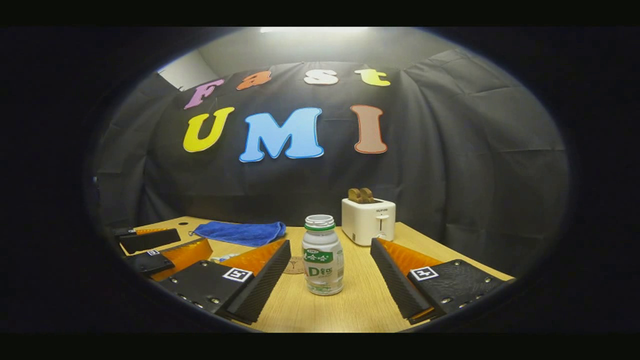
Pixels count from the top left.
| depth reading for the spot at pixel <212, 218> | 71.7 cm |
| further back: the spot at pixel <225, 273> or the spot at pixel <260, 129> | the spot at pixel <260, 129> |
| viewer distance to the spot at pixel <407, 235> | 50.0 cm |
